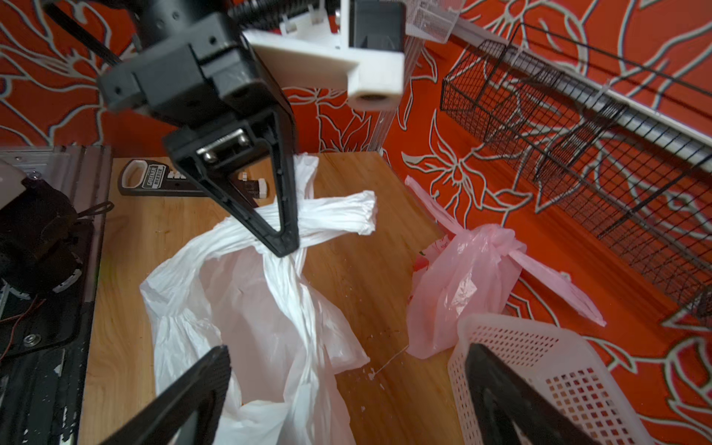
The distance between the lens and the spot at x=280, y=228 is 155 millimeters.
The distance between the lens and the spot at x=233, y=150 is 145 millimeters.
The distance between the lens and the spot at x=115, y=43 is 453 millimeters.
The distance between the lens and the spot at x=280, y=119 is 139 millimeters.
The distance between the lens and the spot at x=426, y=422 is 373 millimeters.
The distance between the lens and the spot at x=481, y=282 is 394 millimeters.
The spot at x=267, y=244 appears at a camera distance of 157 millimeters.
